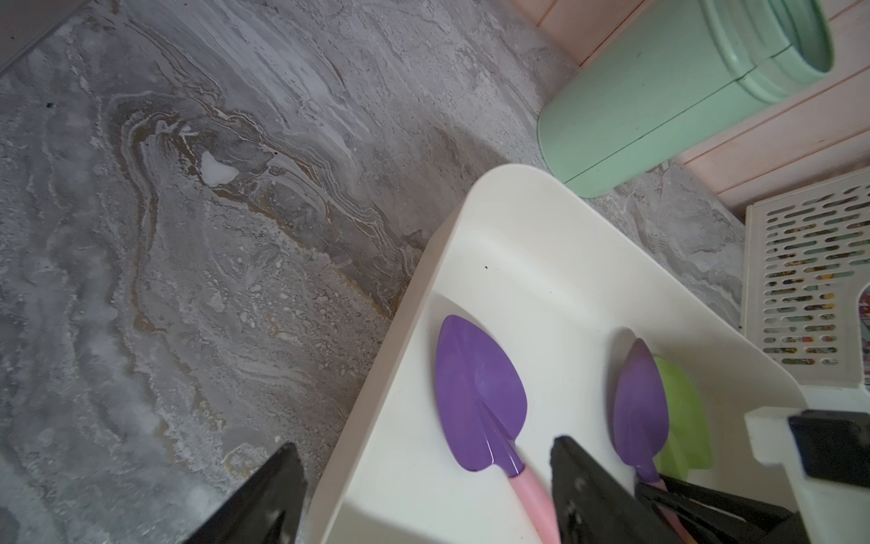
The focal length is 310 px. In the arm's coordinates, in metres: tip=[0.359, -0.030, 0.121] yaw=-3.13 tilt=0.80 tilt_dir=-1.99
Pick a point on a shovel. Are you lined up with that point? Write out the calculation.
Shovel: at (481, 403)
Where the gripper would land if lowered vertically: (363, 406)
Gap right in the image ≈ 0.076 m
Gap up in the image ≈ -0.001 m
Image right, in the arm's axes = (cos(yaw), sin(yaw)) = (cos(-3.13), sin(-3.13)) = (-1.000, -0.012)
Image up, in the arm's axes = (-sin(yaw), cos(yaw)) = (0.012, -1.000)
Move = gap right × image right + gap up × image up = 0.076 × (-1.000, -0.012) + (-0.001) × (0.012, -1.000) = (-0.076, 0.000) m
Target = tip + move = (0.359, -0.030) + (-0.076, 0.000) = (0.283, -0.030) m
Distance to move = √((-0.076)² + 0.000²) = 0.076 m
Lined up (within 0.02 m)? 0.076 ≥ 0.02, so no
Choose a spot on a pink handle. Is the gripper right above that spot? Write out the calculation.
Pink handle: at (536, 499)
Where the gripper would land if lowered vertically: (363, 406)
Gap right in the image ≈ 0.120 m
Gap up in the image ≈ -0.061 m
Image right, in the arm's axes = (cos(yaw), sin(yaw)) = (cos(-3.13), sin(-3.13)) = (-1.000, -0.012)
Image up, in the arm's axes = (-sin(yaw), cos(yaw)) = (0.012, -1.000)
Move = gap right × image right + gap up × image up = 0.120 × (-1.000, -0.012) + (-0.061) × (0.012, -1.000) = (-0.121, 0.060) m
Target = tip + move = (0.359, -0.030) + (-0.121, 0.060) = (0.238, 0.030) m
Distance to move = √((-0.121)² + 0.060²) = 0.135 m
Lined up (within 0.02 m)? 0.135 ≥ 0.02, so no
